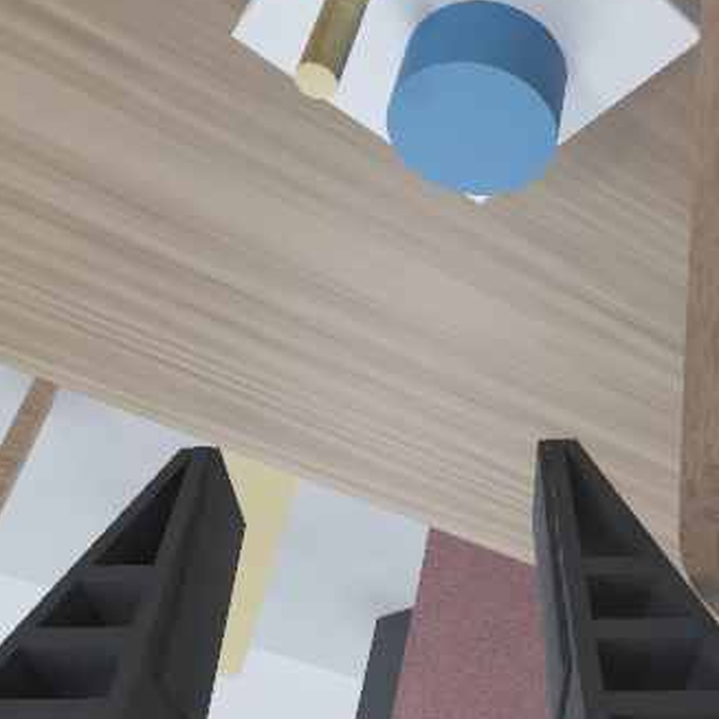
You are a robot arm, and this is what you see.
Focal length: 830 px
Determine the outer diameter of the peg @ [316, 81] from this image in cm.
0.7
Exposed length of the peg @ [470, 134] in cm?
1.7
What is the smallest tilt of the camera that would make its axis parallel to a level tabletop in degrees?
30
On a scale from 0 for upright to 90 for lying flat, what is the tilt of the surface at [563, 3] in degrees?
90
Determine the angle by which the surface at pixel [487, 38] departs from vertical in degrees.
0
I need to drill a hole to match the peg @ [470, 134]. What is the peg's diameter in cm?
3.3
